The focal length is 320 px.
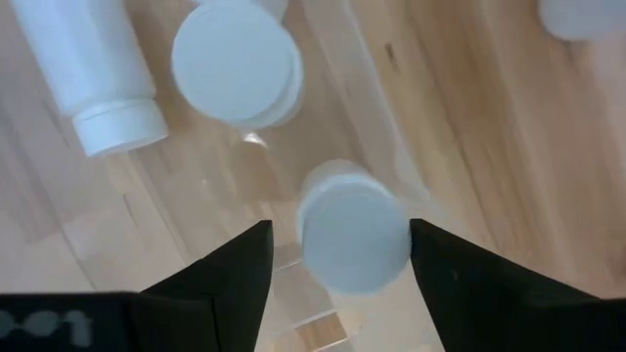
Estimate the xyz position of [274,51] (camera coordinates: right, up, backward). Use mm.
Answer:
(-12, 38, -93)

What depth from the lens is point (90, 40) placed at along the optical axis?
0.127 m

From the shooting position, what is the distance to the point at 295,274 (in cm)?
18.4

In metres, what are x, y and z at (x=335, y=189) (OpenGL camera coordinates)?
(0.007, -0.003, -0.107)

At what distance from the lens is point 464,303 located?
0.073 meters

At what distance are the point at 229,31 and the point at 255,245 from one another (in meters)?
0.062

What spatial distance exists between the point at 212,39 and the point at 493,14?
14.2cm

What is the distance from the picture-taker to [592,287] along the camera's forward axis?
0.181 m

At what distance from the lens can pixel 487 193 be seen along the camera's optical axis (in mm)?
173

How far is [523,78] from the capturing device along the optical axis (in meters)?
0.162

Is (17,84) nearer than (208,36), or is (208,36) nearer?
(208,36)

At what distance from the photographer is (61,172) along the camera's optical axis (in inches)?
6.96

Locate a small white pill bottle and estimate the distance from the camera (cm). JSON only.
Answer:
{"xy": [353, 235], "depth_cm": 10.3}

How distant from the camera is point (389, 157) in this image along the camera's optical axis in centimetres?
17.1

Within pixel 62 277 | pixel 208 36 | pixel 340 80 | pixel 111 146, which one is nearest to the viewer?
pixel 208 36

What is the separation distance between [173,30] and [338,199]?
0.130 metres

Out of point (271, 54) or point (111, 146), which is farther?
point (111, 146)

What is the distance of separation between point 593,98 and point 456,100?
7.1cm
